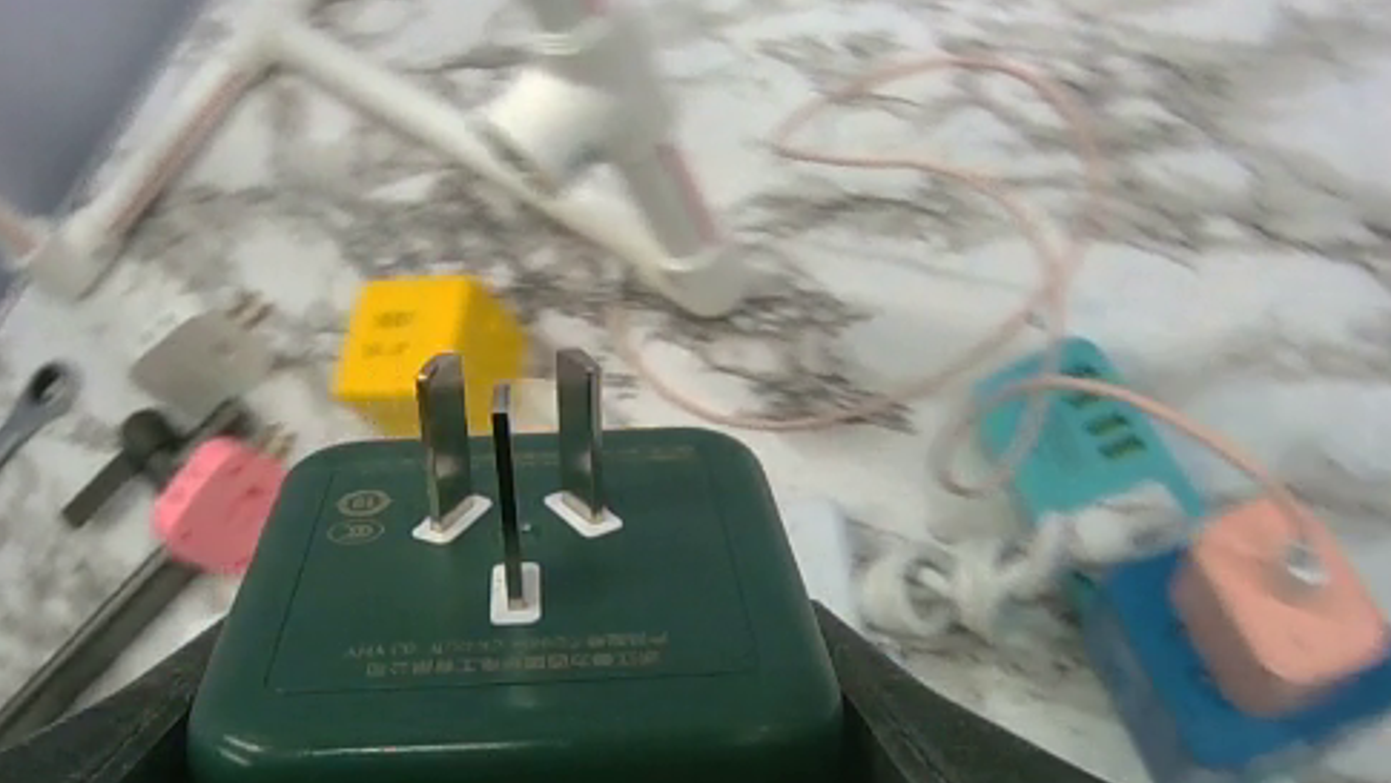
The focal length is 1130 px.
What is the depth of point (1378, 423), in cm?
38.1
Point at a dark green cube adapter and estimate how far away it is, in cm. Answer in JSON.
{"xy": [517, 741], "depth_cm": 9.2}
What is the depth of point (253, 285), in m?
0.62
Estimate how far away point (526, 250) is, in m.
0.56
